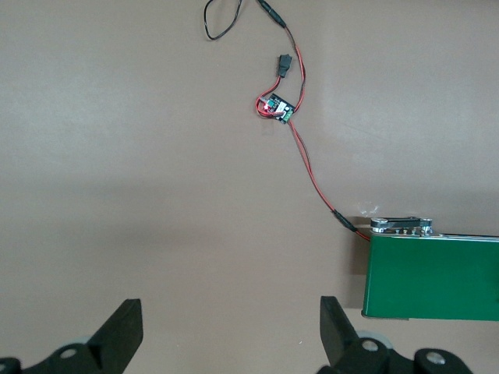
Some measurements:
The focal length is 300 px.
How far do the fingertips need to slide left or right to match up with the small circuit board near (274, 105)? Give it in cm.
Right: 5.1 centimetres.
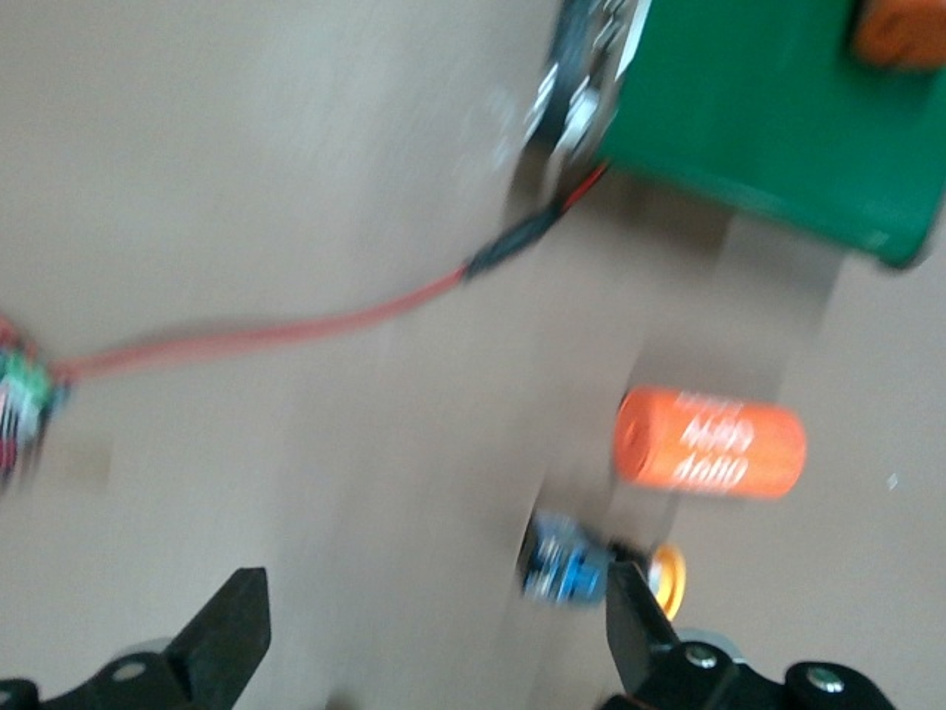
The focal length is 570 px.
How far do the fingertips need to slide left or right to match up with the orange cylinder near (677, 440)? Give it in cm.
Right: 10.3 centimetres.
